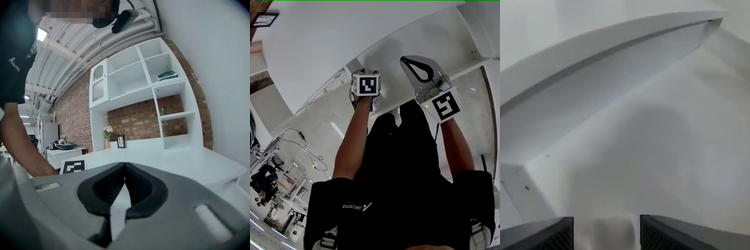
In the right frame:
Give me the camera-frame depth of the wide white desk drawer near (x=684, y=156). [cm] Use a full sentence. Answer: Along the camera's viewing axis, the wide white desk drawer near (x=684, y=156) is 18.3 cm out.
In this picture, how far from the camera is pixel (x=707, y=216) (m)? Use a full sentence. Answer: From the lens, pixel (x=707, y=216) is about 0.145 m away.
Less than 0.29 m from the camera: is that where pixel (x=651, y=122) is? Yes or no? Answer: yes
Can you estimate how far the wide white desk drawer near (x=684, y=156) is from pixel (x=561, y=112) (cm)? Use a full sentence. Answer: The Euclidean distance from pixel (x=561, y=112) to the wide white desk drawer near (x=684, y=156) measures 15.7 cm.
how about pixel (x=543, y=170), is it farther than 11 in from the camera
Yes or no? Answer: no
